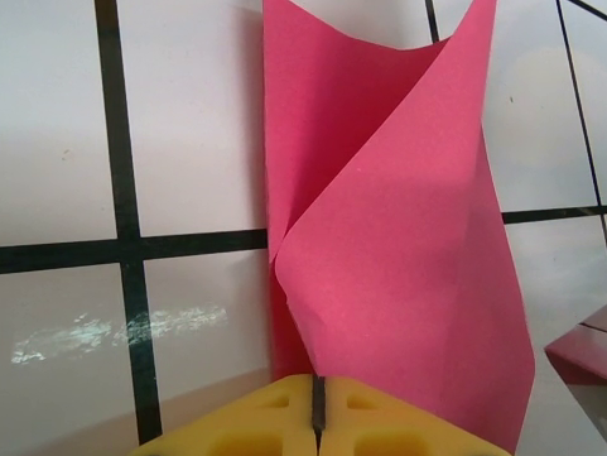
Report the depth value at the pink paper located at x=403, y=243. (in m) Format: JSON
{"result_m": 0.11}
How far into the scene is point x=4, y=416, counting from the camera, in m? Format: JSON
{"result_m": 0.07}
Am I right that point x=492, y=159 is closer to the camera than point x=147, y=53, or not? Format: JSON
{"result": false}
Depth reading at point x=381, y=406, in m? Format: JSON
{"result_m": 0.08}
